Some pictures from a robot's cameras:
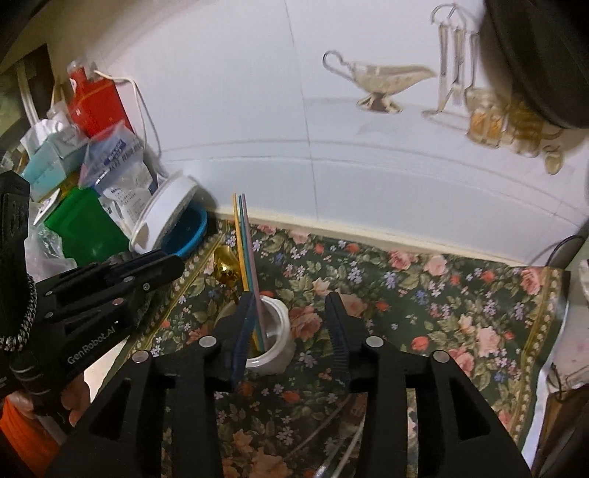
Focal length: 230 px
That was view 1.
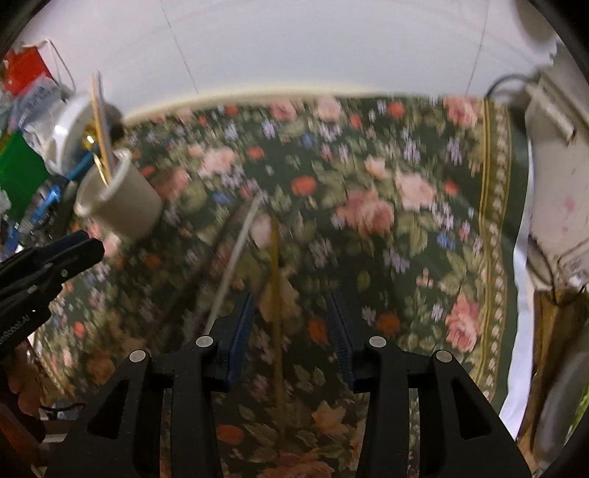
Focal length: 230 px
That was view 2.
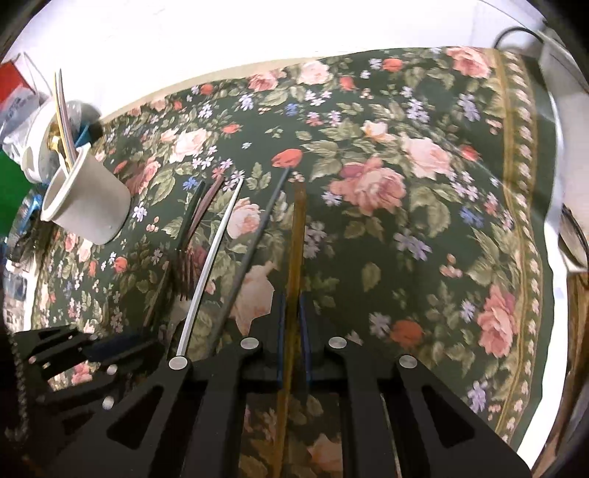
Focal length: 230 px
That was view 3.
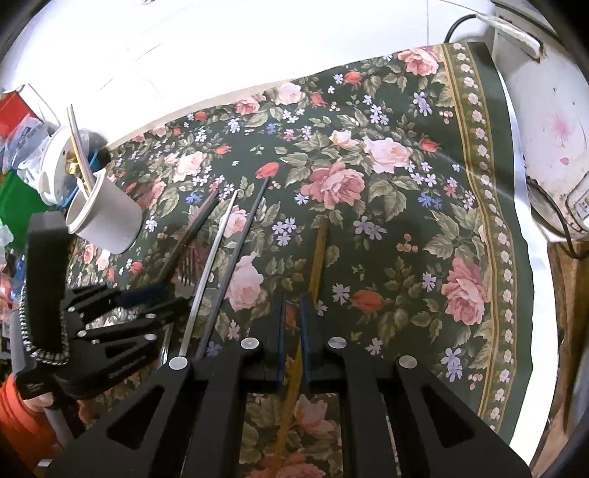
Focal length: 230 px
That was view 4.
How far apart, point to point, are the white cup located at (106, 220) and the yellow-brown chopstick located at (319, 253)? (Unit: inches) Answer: 10.0
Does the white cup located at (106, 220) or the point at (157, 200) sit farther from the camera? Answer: point at (157, 200)
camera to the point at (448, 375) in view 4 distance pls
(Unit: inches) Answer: 4.8
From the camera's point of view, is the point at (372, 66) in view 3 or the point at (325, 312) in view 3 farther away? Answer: point at (372, 66) in view 3
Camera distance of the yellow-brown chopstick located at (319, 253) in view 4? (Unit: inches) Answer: 7.2
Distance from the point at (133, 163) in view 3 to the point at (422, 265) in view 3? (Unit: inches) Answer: 14.2
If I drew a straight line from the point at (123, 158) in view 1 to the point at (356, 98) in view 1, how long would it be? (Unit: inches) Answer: 16.4
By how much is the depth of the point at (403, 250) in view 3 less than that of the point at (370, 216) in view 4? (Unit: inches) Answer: 1.8
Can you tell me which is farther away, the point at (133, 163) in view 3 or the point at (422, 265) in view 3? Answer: point at (133, 163) in view 3
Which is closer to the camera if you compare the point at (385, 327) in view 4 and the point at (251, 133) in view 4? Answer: point at (385, 327) in view 4
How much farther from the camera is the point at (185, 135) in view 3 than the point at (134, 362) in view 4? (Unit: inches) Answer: 5.7
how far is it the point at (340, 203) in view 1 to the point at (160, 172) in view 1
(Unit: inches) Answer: 17.4
